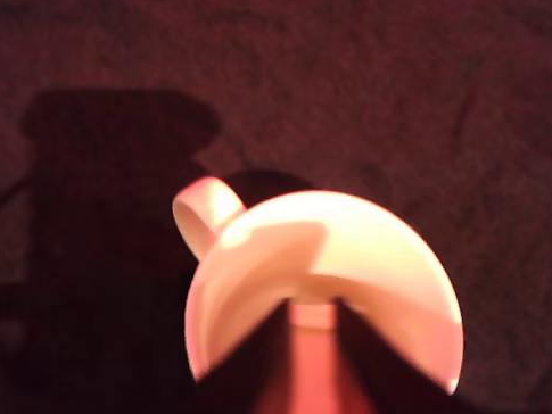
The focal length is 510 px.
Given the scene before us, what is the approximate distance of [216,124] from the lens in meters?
0.266

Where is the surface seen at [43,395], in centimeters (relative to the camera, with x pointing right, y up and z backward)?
(-8.8, -7.2, -20.0)

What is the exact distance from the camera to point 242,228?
0.524 feet

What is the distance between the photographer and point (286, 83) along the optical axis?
0.284 m

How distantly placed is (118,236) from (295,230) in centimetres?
10.0

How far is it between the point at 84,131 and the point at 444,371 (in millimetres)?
196

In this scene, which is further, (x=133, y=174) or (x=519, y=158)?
(x=519, y=158)

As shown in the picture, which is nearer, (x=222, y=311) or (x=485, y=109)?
(x=222, y=311)

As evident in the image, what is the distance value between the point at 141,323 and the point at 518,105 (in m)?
0.237

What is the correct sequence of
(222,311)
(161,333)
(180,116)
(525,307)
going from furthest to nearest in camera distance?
(180,116) > (525,307) > (161,333) > (222,311)

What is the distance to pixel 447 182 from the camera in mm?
265

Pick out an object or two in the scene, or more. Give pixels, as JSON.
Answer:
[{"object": "cream capsule", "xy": [315, 394]}]

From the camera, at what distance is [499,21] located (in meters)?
0.325

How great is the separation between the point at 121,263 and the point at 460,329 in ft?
0.470

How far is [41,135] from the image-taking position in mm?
250

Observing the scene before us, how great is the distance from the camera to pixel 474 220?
257 mm

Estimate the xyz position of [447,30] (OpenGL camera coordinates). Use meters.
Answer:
(0.107, 0.110, -0.317)

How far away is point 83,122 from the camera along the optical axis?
256 millimetres
